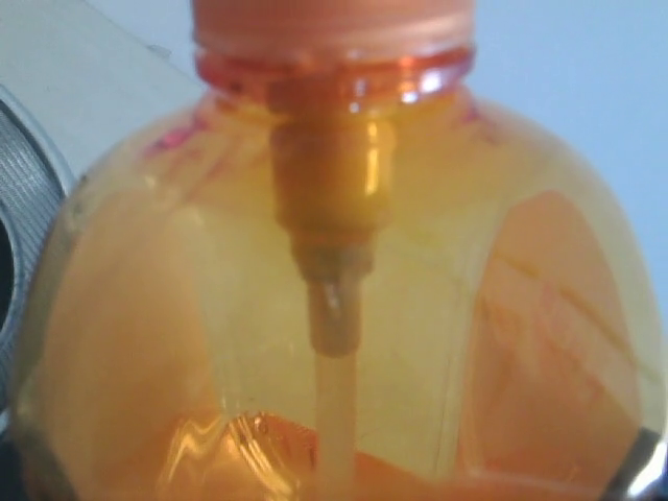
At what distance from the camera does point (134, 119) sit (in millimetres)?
384

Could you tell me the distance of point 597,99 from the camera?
17.18 inches

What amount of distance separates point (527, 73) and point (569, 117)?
0.05 metres

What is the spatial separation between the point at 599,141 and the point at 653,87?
2.24 inches

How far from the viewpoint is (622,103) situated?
0.43 m

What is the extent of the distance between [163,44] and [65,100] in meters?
0.15

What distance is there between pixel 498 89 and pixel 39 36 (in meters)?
0.37

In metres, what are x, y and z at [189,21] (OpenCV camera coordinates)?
(-0.128, -0.187, 0.466)

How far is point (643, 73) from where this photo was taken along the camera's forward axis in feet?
1.39

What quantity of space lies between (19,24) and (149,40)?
112 millimetres

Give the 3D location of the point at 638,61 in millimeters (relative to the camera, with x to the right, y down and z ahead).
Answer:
(247, -136, 419)

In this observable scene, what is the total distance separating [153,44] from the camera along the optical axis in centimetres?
47.5

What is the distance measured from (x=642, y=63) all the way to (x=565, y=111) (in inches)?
2.58

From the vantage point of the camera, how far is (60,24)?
422mm

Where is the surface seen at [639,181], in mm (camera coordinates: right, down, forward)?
(271, -43, 458)

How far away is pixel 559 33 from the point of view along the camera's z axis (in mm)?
419

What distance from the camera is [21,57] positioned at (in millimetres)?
359

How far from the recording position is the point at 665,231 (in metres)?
0.47
